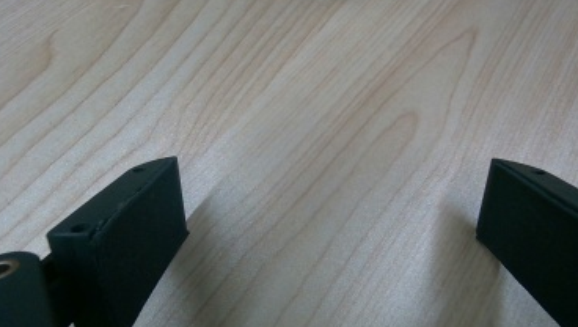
### Guess how far pixel (363, 18) is from the lens.
137 mm

### Guess how far pixel (14, 283) is from the lens.
54 mm

### Guess how far pixel (514, 296) is from the lens.
89 mm

### Guess how far pixel (377, 164) is from the lens.
109 mm

### Guess how far pixel (429, 255) is from the lens.
95 mm

